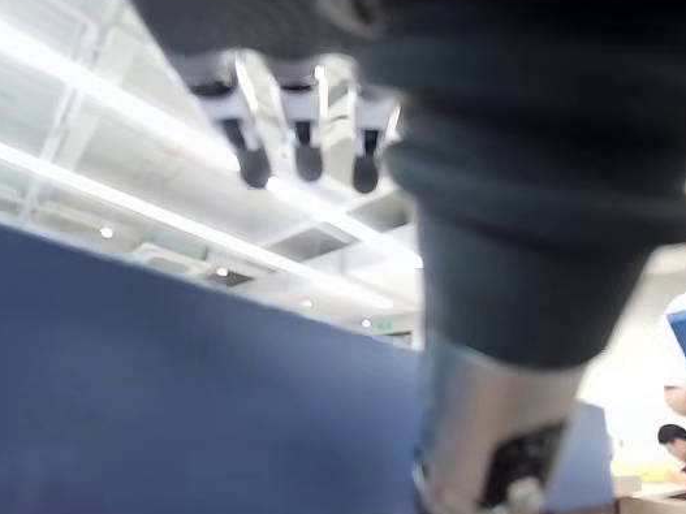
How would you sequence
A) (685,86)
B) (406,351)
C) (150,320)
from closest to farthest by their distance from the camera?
(685,86) → (150,320) → (406,351)

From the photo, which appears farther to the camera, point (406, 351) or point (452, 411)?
point (406, 351)

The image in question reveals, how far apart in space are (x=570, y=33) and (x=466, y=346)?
41 millimetres

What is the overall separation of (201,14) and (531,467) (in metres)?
0.091

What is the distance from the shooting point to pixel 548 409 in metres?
0.059

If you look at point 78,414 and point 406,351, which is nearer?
point 78,414

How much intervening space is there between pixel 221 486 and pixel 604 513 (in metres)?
0.485

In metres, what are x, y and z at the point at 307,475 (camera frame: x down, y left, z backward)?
(0.044, 0.007, -0.078)

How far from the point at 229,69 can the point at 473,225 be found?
80 millimetres

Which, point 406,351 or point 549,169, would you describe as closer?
point 549,169

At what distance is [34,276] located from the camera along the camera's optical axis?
0.173ft

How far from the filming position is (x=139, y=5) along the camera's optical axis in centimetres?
6.6

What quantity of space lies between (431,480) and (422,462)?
17 millimetres

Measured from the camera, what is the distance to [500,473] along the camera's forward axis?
6.5 centimetres

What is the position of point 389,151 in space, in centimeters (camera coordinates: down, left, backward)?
(-1.5, -0.6, -5.5)

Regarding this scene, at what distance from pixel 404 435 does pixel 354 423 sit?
0.65 inches

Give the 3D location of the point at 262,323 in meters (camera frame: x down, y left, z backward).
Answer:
(0.013, 0.015, -0.075)

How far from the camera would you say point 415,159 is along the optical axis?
51 millimetres

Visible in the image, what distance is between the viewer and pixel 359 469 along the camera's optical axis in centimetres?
8.7

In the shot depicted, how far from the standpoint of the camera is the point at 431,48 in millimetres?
44

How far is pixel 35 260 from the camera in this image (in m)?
0.053

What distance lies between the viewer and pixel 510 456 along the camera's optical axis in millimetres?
63

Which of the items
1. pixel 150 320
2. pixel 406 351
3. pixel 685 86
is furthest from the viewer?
pixel 406 351
